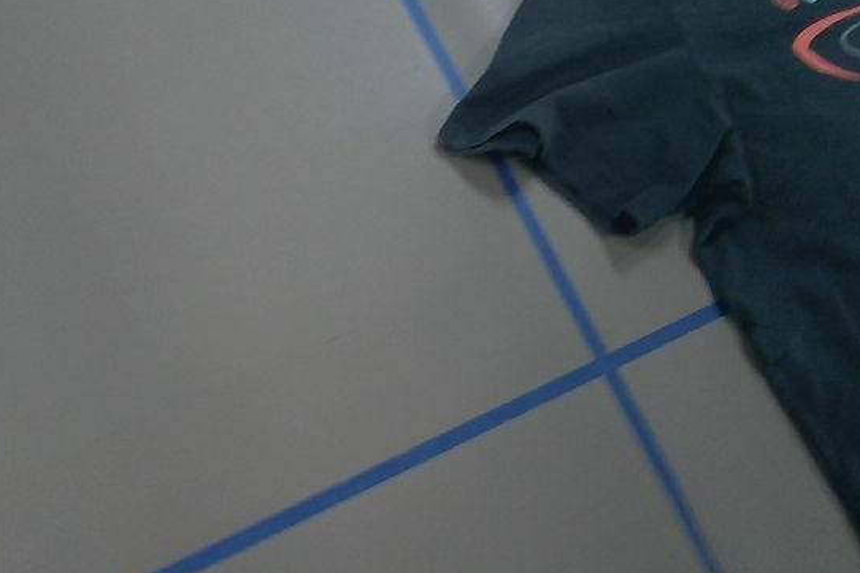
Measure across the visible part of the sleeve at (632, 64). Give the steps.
True span ≈ 15.9 cm
Edge pixels: (523, 3), (729, 118)
Apparent span = √((729 − 523)² + (118 − 3)²) = 236 px
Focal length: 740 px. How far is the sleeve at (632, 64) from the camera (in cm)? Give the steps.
Depth = focal length × true span ÷ apparent span = 740 × 15.9 ÷ 236 = 49.9 cm
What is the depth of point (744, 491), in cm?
42.5
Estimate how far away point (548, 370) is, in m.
0.436
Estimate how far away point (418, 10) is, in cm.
51.0
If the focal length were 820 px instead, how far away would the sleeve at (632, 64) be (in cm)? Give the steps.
Depth = focal length × true span ÷ apparent span = 820 × 15.9 ÷ 236 = 55.2 cm
